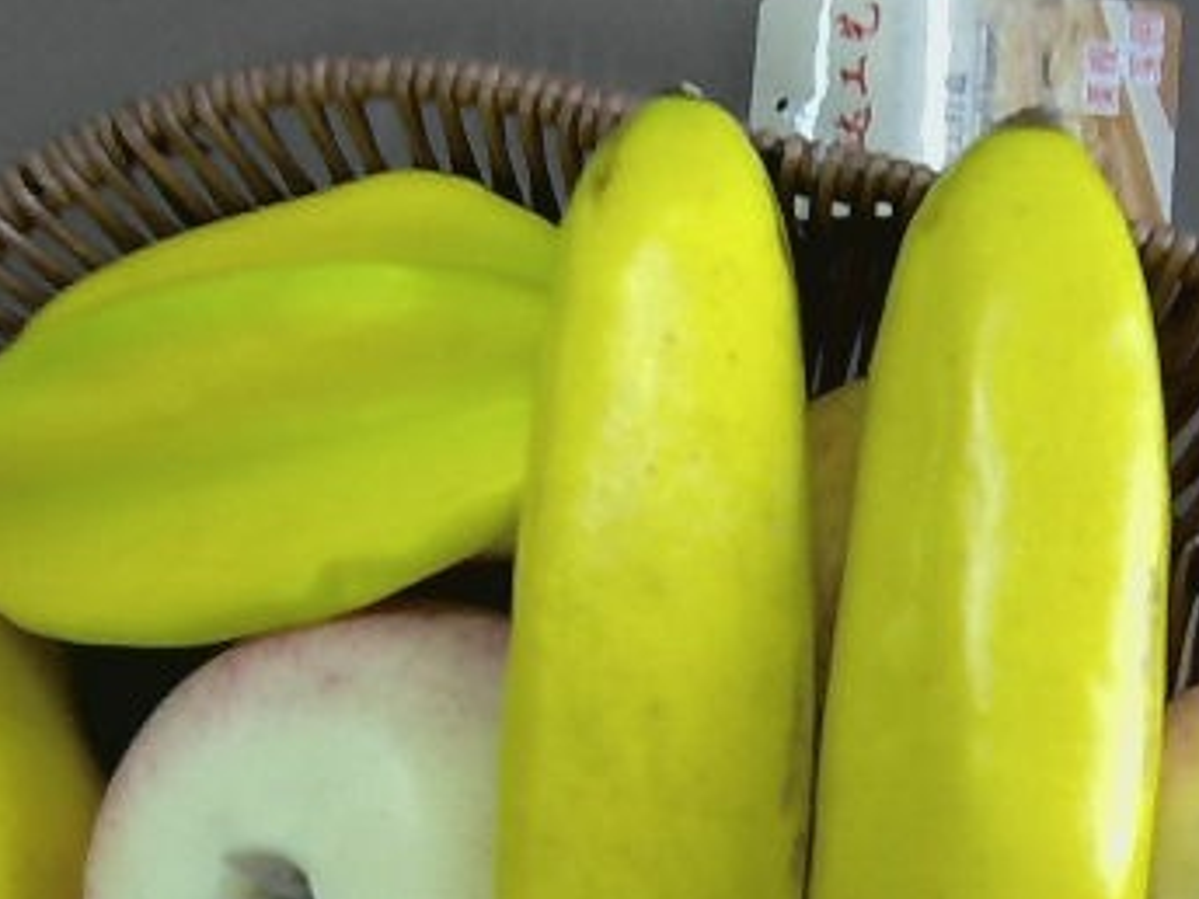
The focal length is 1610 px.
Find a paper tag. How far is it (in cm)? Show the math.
Position in the image: (900, 67)
Edges: (753, 69), (1176, 113)
Span in the image = √((1176 - 753)² + (113 - 69)²) = 425 px
Physical span ≈ 7.2 cm
Distance from the camera = focal length × physical span / span in the image = 1610 × 7.2 / 425 = 27.3 cm
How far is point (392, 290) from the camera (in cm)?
21.4
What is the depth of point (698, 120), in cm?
21.0
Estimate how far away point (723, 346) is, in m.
0.195
